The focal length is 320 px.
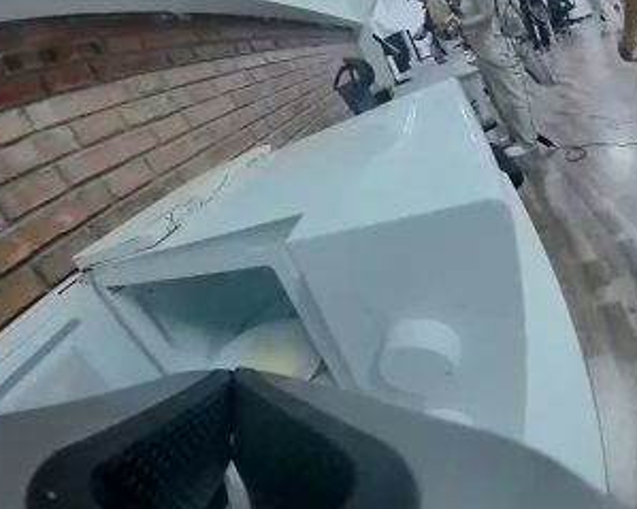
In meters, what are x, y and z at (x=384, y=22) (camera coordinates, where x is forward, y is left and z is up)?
(3.342, -0.917, 2.716)

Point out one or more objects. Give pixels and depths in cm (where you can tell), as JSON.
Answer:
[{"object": "microwave", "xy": [414, 250], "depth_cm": 13.7}, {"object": "plate", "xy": [275, 350]}]

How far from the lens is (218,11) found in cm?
81.7

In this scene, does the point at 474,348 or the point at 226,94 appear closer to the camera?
the point at 474,348

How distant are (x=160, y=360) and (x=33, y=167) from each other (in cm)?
37.4

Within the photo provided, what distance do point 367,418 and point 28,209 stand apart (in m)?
0.540

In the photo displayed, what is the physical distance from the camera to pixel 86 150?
46.1cm

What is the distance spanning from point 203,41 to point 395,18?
3681 mm

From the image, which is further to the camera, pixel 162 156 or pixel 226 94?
pixel 226 94

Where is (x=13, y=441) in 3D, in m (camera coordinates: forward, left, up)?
(0.045, 0.061, -0.044)

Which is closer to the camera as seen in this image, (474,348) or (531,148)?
(474,348)

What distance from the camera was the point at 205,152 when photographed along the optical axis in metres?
0.744

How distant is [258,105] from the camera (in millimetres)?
1014

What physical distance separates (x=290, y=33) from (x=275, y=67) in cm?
44.0

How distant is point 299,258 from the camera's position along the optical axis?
162mm

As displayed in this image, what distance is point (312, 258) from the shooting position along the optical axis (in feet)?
0.523

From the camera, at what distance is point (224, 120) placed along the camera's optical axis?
0.836m

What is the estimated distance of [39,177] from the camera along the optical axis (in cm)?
38.1
